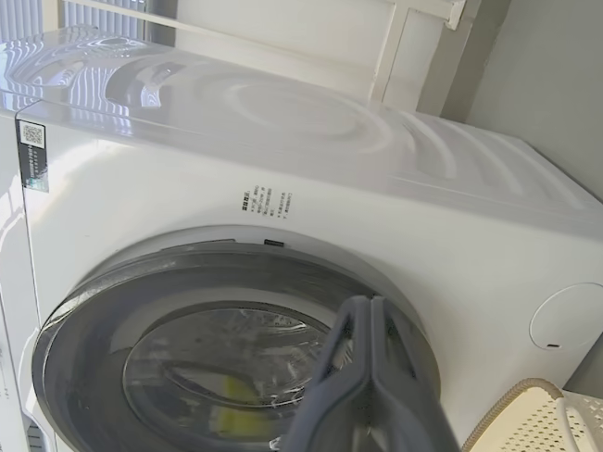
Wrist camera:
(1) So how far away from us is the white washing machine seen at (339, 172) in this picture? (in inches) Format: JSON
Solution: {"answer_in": 17.9}
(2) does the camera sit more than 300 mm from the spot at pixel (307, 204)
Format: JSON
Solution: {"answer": true}
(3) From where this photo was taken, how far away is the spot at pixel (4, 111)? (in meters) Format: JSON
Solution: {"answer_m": 0.411}
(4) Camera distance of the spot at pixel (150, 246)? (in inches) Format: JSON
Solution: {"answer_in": 17.8}
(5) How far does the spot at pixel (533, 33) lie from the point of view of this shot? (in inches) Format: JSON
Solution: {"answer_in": 35.2}
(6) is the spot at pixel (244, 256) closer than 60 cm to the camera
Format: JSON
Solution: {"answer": true}
